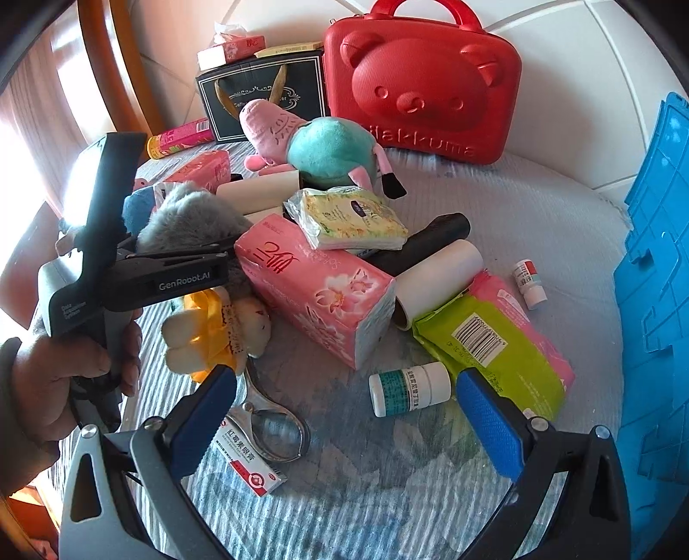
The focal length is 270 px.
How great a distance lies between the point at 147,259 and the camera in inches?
5.07

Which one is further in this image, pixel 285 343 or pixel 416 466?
pixel 285 343

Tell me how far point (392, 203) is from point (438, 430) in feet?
0.895

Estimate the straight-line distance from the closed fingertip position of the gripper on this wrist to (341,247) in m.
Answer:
0.081

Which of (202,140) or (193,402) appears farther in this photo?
(202,140)

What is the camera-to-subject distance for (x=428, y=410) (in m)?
0.200

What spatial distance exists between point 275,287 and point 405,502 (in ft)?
0.643

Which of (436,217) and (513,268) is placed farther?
(436,217)

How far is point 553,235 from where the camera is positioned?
295mm

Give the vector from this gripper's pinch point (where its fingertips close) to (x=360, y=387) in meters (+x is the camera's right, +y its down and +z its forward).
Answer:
(0.013, 0.044, 0.086)

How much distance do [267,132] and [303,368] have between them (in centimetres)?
27.0

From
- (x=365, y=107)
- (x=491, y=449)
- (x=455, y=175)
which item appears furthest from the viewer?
(x=455, y=175)

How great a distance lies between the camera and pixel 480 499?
150 mm

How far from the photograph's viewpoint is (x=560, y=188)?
14.16 inches

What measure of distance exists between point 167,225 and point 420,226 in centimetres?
27.3

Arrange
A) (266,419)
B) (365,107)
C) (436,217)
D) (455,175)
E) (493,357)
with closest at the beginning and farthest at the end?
(493,357) < (266,419) < (436,217) < (365,107) < (455,175)

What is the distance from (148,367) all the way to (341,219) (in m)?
0.261

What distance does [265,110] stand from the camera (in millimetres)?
249

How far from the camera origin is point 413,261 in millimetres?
240

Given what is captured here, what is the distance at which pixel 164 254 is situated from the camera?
148 millimetres

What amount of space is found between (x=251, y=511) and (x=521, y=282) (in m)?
0.343

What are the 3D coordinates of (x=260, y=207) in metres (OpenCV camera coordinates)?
(-0.095, -0.097, 0.283)

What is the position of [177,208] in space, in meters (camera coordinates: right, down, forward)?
(-0.139, -0.070, 0.181)

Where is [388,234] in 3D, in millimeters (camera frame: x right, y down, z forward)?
(31, -41, 183)

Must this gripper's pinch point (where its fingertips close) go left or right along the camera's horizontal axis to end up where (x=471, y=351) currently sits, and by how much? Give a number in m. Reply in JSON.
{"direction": "right", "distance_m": 0.096}

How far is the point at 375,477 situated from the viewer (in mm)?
173

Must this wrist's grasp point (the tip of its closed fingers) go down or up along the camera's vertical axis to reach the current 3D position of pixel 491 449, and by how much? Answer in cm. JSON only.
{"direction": "down", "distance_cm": 2.1}
